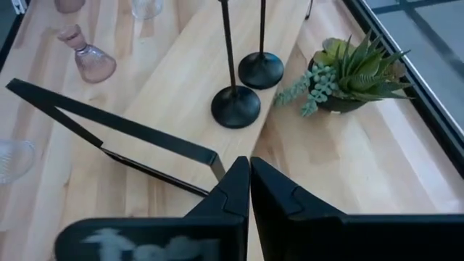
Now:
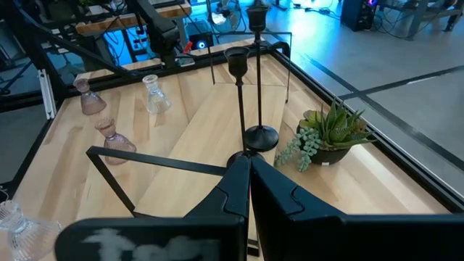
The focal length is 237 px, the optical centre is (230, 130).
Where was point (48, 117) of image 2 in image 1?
[18, 11]
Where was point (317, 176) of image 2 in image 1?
[321, 126]
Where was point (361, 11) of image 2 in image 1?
out of view
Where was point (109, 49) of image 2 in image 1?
out of view
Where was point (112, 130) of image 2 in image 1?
[81, 41]
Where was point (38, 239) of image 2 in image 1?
[13, 159]
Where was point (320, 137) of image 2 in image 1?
[337, 80]
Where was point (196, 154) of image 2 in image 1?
[180, 82]
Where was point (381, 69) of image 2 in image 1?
out of view
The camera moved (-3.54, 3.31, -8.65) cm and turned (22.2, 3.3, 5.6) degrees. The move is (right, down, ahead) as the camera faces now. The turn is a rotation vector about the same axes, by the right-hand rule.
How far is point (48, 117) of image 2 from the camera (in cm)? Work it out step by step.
In image 1: (18, 11)
Lens distortion: small
Without the rotation = (18, 11) rotated by (-22.2, -3.3, -5.6) degrees = (8, 128)
Parallax in x = 8 - 48 = -40 px
Pixels from centre = 8 - 230 = -222 px
Depth = (focal length * move right - pixels from centre * move ahead) / parallax = (237 * (-3.54) - (-222) * (-8.65)) / (-40) = (-838.98 - 1920.3) / (-40) = -2759.28 / (-40) = 69.0 cm
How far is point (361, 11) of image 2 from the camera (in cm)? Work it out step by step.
In image 1: out of view, so can't triangulate
Estimated depth: about 318.3 cm
